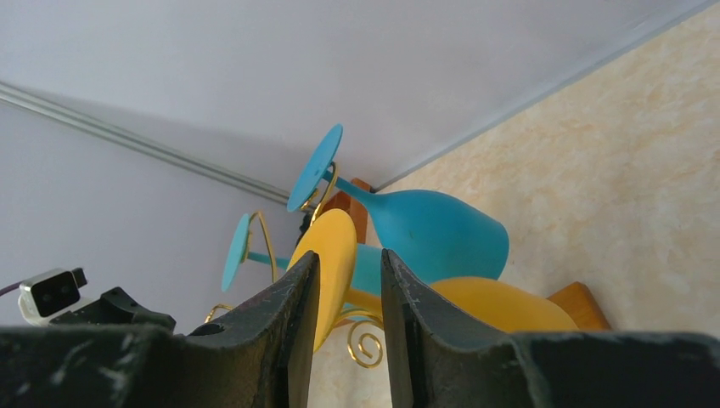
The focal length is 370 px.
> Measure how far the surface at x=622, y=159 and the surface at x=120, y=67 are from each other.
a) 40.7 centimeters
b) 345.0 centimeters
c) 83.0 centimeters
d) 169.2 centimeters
c)
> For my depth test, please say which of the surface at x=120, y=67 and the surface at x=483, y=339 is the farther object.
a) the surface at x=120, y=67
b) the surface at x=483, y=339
a)
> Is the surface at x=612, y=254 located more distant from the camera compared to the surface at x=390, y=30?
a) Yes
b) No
b)
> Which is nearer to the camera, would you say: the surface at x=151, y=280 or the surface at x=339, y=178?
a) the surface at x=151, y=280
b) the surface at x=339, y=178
b)
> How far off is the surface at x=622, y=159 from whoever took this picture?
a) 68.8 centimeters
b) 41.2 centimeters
b)
